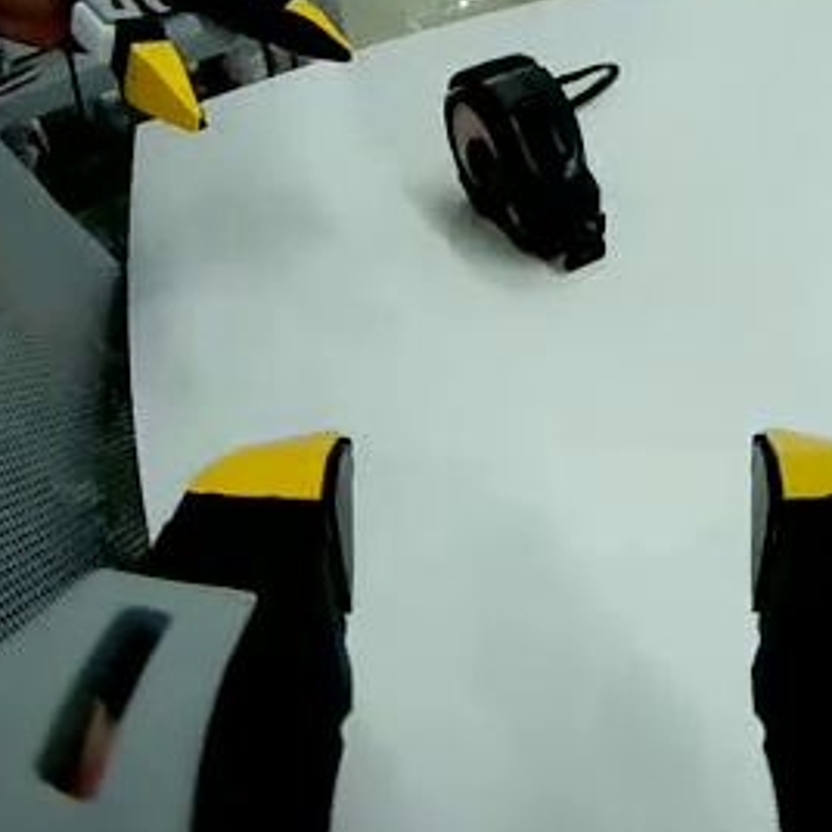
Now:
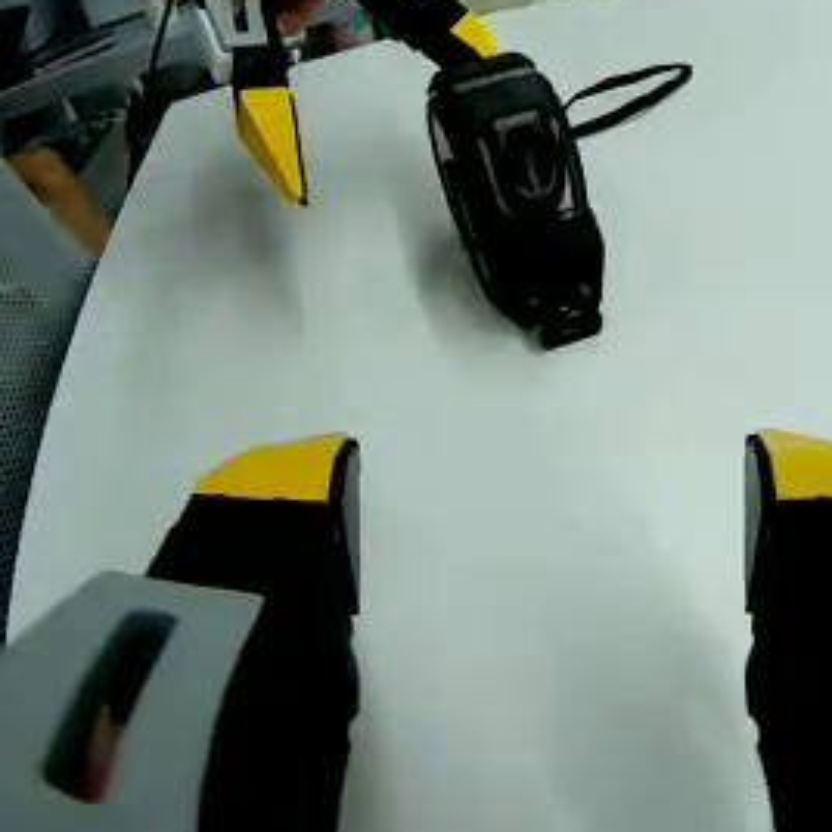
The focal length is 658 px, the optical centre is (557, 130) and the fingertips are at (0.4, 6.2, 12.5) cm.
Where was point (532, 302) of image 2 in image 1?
[554, 240]
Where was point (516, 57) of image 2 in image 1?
[522, 58]
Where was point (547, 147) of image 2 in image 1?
[560, 121]
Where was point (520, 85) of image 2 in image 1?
[533, 76]
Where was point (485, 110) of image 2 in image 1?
[512, 96]
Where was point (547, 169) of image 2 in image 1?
[565, 136]
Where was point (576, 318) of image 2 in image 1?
[588, 244]
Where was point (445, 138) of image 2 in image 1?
[477, 120]
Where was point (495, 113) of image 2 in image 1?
[520, 97]
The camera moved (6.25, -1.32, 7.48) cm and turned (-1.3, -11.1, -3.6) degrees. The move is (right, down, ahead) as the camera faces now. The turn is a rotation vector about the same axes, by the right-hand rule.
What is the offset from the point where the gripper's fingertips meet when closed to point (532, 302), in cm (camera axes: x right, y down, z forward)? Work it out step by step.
In image 1: (554, 240)
Lens distortion: small
Corrected for the turn = (554, 240) rotated by (1.3, 11.1, 3.6) degrees = (676, 230)
Parallax in x = 676 - 532 = 144 px
Pixels from centre = 676 - 557 = 119 px
Depth = (focal length * move right - pixels from centre * move ahead) / parallax = (658 * 6.25 - 119 * 7.48) / 144 = (4112.5 - 890.12) / 144 = 3222.38 / 144 = 22.4 cm
Right of the camera ≈ -0.9 cm
Down from the camera ≈ 6.0 cm
Offset = (right, down, depth) - fingertips = (-0.9, 6.0, 22.4) - (0.4, 6.2, 12.5) = (-1.3, -0.2, 9.9) cm
Is that point where the fingertips would close? no
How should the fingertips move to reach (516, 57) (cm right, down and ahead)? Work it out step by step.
In image 1: (522, 58)
Lens distortion: small
Corrected for the turn = (522, 58) rotated by (1.3, 11.1, 3.6) degrees = (655, 44)
Parallax in x = 655 - 516 = 139 px
Pixels from centre = 655 - 557 = 98 px
Depth = (focal length * move right - pixels from centre * move ahead) / parallax = (658 * 6.25 - 98 * 7.48) / 139 = (4112.5 - 733.04) / 139 = 3379.46 / 139 = 24.3 cm
Right of the camera = (x - centre x) * depth / focal length = (516 - 557) * 24.3 / 658 = -1.5 cm
Down from the camera = (y - centre y) * depth / focal length = (57 - 130) * 24.3 / 658 = -2.7 cm
Offset = (right, down, depth) - fingertips = (-1.5, -2.7, 24.3) - (0.4, 6.2, 12.5) = (-1.9, -8.9, 11.8) cm
Is that point where the fingertips would close? no
